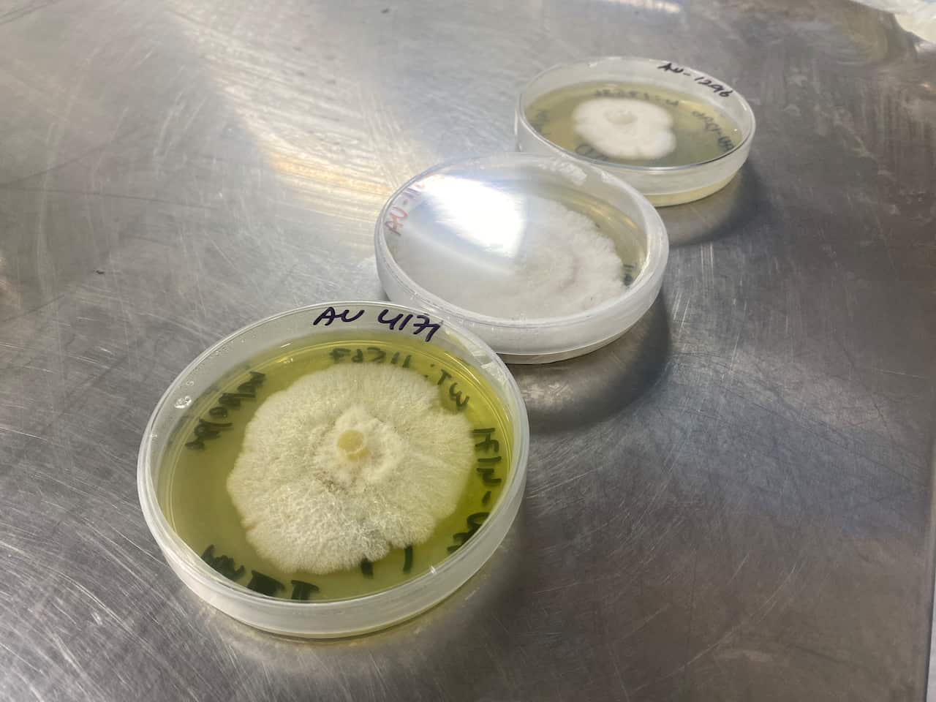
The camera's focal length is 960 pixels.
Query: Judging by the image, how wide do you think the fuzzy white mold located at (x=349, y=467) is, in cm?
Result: 5.7 centimeters
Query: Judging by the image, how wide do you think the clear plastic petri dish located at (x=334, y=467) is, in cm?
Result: 9.2 centimeters
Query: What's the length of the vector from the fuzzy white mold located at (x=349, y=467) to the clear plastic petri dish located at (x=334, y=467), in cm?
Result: 0.4 centimeters
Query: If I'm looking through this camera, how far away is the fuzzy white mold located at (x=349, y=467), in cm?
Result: 22.0 centimeters
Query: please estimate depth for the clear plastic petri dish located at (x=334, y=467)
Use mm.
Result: 221 millimeters
